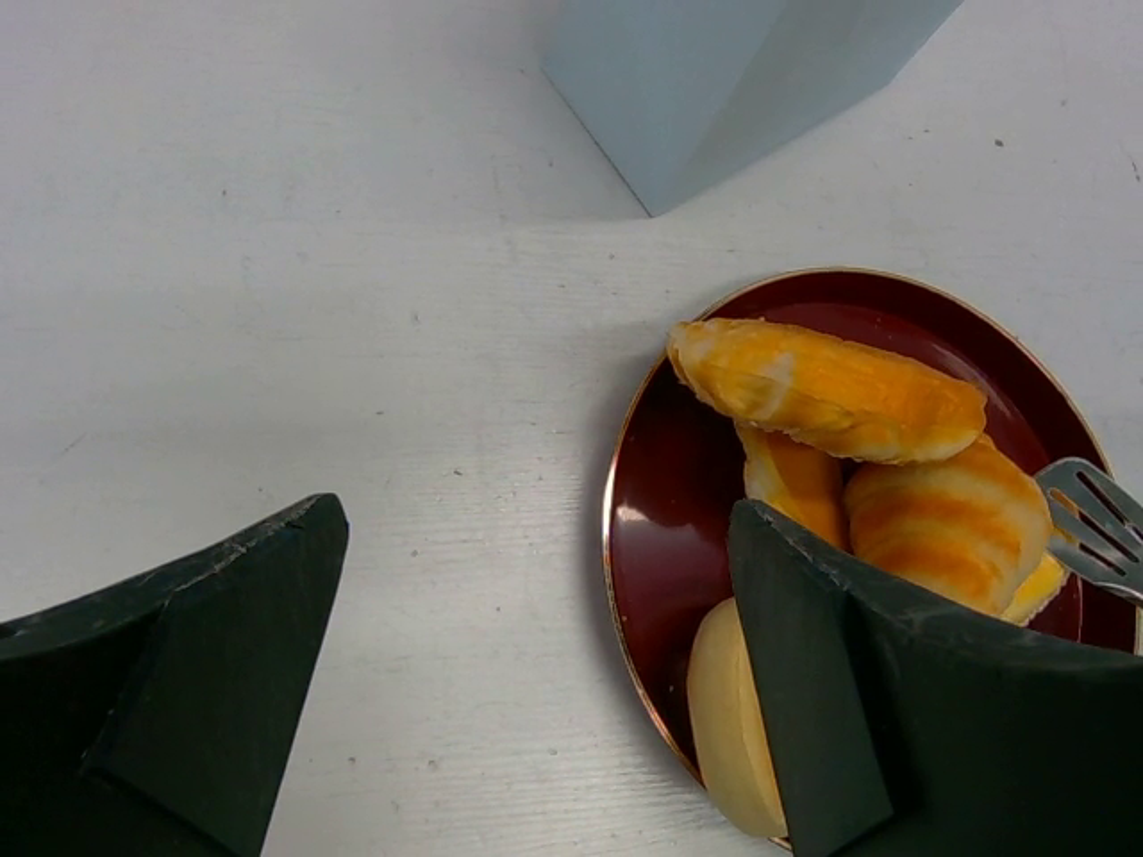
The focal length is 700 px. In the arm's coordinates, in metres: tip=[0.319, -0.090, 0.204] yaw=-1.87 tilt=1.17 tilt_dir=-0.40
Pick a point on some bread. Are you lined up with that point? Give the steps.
Bread: pixel (863, 402)
Going straight down, the gripper lands at: (453, 579)
Gap right in the image ≈ 0.131 m
Gap up in the image ≈ 0.055 m
Image right, in the arm's axes = (cos(yaw), sin(yaw)) = (cos(-1.87), sin(-1.87)) = (-0.295, -0.956)
Image up, in the arm's axes = (-sin(yaw), cos(yaw)) = (0.956, -0.295)
Move = gap right · image right + gap up · image up = 0.131 · (-0.295, -0.956) + 0.055 · (0.956, -0.295) = (0.014, -0.141) m
New position = tip + move = (0.319, -0.090) + (0.014, -0.141) = (0.333, -0.231) m
Distance to move = √(0.014² + (-0.141)²) = 0.142 m
Lined up (within 0.02 m)? 0.142 ≥ 0.02, so no
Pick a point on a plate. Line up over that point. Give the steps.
Plate: pixel (672, 491)
Going straight down, the gripper lands at: (453, 579)
Gap right in the image ≈ 0.108 m
Gap up in the image ≈ 0.045 m
Image right, in the arm's axes = (cos(yaw), sin(yaw)) = (cos(-1.87), sin(-1.87)) = (-0.295, -0.956)
Image up, in the arm's axes = (-sin(yaw), cos(yaw)) = (0.956, -0.295)
Move = gap right · image right + gap up · image up = 0.108 · (-0.295, -0.956) + 0.045 · (0.956, -0.295) = (0.011, -0.117) m
New position = tip + move = (0.319, -0.090) + (0.011, -0.117) = (0.330, -0.207) m
Distance to move = √(0.011² + (-0.117)²) = 0.118 m
Lined up already (within 0.02 m)? 0.118 ≥ 0.02, so no
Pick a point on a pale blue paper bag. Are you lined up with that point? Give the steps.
Pale blue paper bag: pixel (684, 88)
Going straight down, the gripper lands at: (453, 579)
Gap right in the image ≈ 0.085 m
Gap up in the image ≈ 0.213 m
Image right, in the arm's axes = (cos(yaw), sin(yaw)) = (cos(-1.87), sin(-1.87)) = (-0.295, -0.956)
Image up, in the arm's axes = (-sin(yaw), cos(yaw)) = (0.956, -0.295)
Move = gap right · image right + gap up · image up = 0.085 · (-0.295, -0.956) + 0.213 · (0.956, -0.295) = (0.179, -0.144) m
New position = tip + move = (0.319, -0.090) + (0.179, -0.144) = (0.498, -0.234) m
Distance to move = √(0.179² + (-0.144)²) = 0.230 m
Lined up (within 0.02 m)? 0.230 ≥ 0.02, so no
